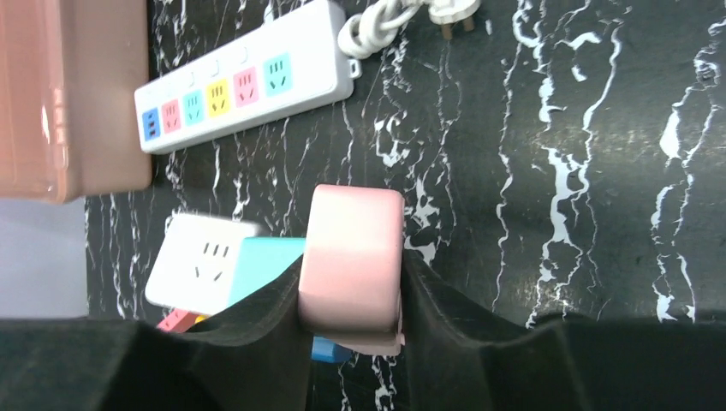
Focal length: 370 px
(1) For my lab report, what is the width of the slim pink bar near <354, 243>?
Solution: 1.2 in.
(2) ok so the slim pink bar near <354, 243> and the white socket strip near <281, 72>, which one is further away from the camera in this shot
Solution: The white socket strip.
(3) How long do you think the slim pink bar near <354, 243> is?
Solution: 2.0 in.
(4) Using depth, how far is the white socket strip near <281, 72> from the slim pink bar near <354, 243>?
Solution: 10.1 in.
